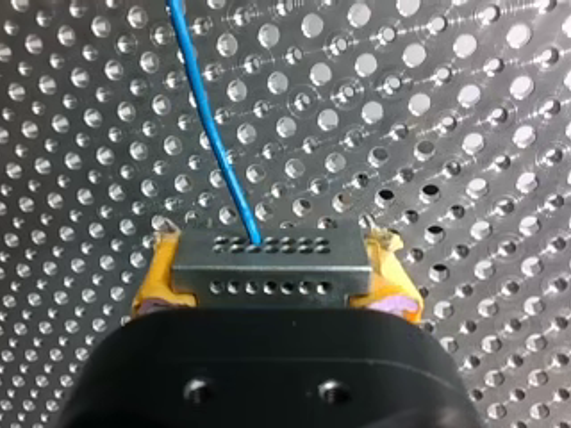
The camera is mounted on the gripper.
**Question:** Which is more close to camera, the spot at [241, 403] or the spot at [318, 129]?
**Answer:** the spot at [241, 403]

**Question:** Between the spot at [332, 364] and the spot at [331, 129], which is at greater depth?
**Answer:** the spot at [331, 129]

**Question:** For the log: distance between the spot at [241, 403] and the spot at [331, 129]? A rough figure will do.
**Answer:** 0.19 meters

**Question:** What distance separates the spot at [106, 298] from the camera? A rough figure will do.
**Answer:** 0.32 meters

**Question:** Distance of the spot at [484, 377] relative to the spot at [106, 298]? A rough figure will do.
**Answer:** 0.21 meters

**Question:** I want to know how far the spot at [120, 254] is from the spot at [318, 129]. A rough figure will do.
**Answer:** 0.14 meters

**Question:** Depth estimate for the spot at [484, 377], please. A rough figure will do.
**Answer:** 0.27 meters

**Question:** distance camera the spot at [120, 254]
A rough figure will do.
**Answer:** 0.30 meters

